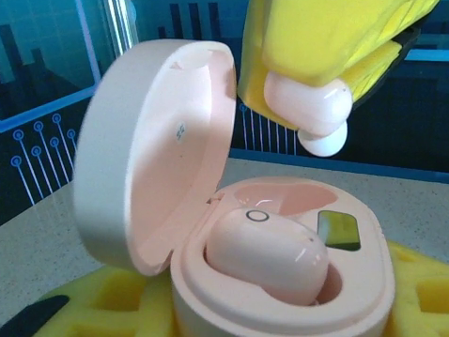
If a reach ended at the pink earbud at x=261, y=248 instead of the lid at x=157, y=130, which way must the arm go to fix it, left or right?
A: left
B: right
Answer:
A
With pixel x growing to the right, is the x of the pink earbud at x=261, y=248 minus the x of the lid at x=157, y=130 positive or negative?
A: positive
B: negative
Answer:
A
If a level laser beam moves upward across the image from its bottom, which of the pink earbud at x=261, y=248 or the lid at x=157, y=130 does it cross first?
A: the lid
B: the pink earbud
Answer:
B
